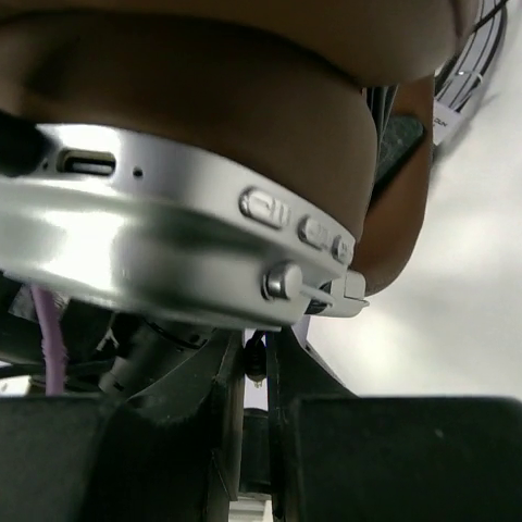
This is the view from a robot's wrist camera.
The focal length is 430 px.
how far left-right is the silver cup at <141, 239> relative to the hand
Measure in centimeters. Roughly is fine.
2 to the left
